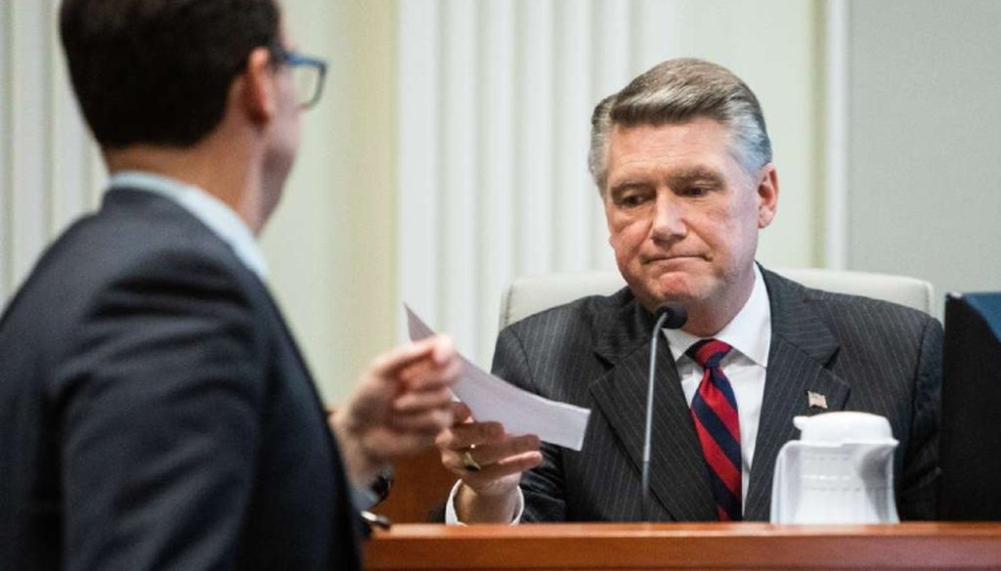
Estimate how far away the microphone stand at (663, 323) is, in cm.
425.9
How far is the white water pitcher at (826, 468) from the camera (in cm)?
358.8
